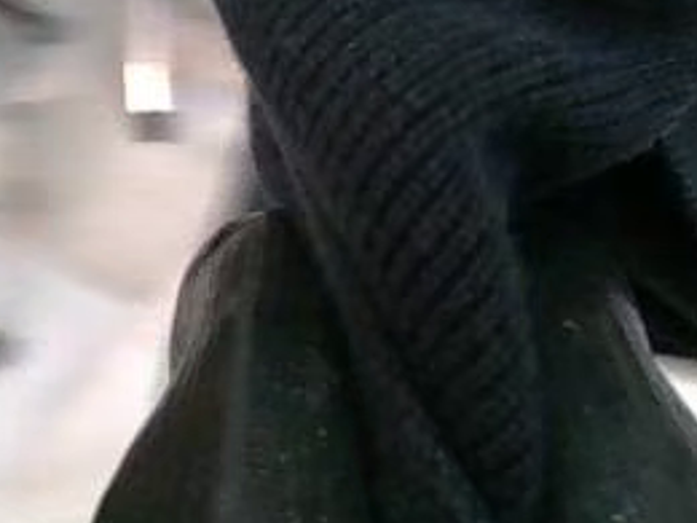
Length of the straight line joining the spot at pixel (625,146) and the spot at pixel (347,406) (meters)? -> Approx. 0.025 m
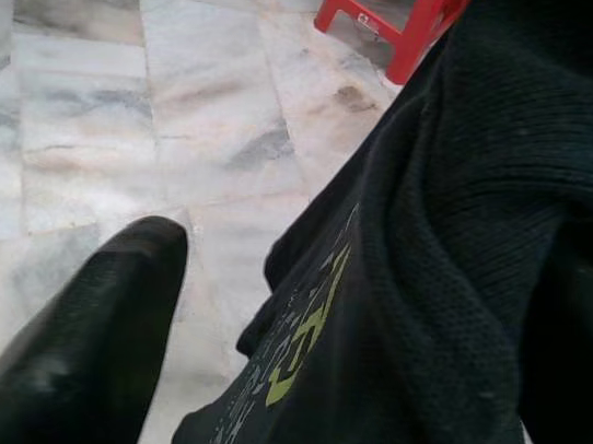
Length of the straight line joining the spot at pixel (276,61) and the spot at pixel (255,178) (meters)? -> Approx. 0.363 m
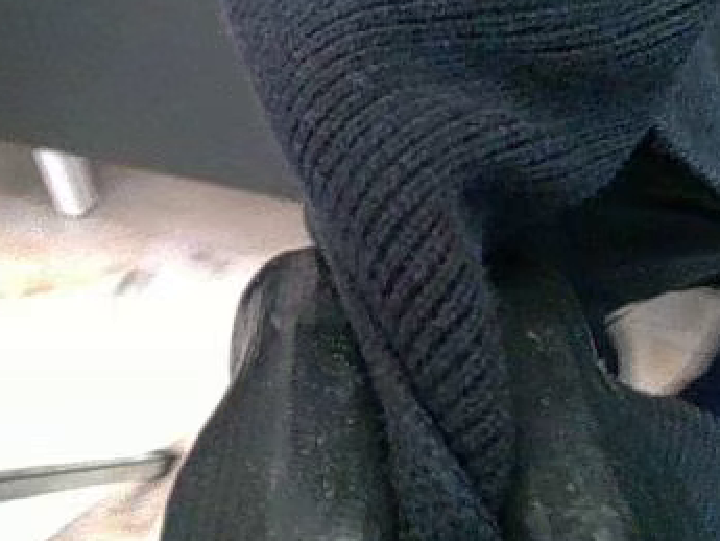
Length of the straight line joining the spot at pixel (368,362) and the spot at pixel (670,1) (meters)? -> Approx. 0.040 m
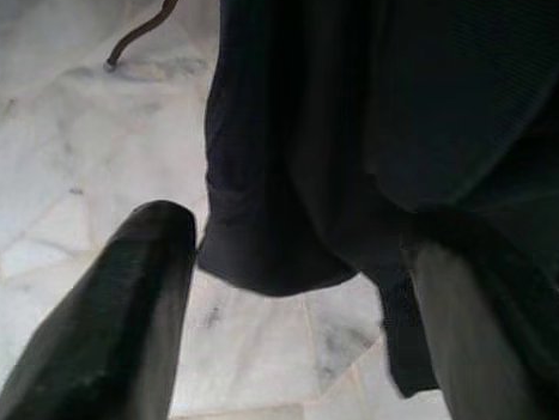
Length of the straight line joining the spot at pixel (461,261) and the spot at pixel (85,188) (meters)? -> Approx. 0.957 m
